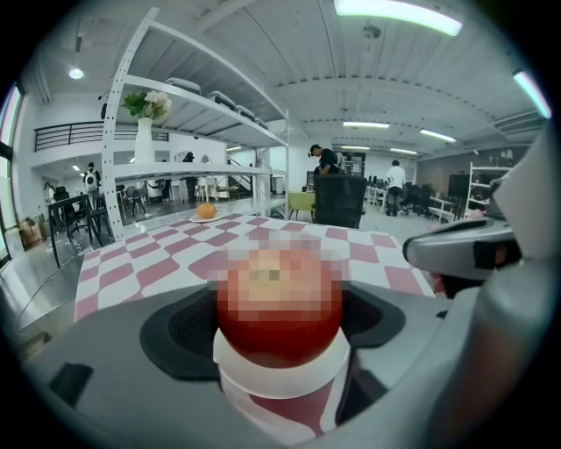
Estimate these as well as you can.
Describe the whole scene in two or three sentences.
A gripper is around a round red object that looks like a fruit, over a table with a checkered cloth. Behind it is a large bright room with white shelving, a vase of flowers, an office chair and a few people. Long lights hang from the white ceiling.
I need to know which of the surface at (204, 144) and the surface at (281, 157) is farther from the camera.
The surface at (281, 157)
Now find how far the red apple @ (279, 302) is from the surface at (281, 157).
Roughly 549.4 cm
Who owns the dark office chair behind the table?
I can't tell from the photo who owns the chair.
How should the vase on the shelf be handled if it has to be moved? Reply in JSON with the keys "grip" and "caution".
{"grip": "hold the body gently but firmly and keep it upright", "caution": "move slowly, since it may break or spill and the flowers could be crushed"}
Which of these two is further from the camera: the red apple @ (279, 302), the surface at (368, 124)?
The surface at (368, 124)
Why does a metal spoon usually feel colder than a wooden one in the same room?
Metal conducts heat away from your hand faster than wood does.
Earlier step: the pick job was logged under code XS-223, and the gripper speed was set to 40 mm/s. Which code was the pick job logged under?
The pick job was logged under code XS-223.
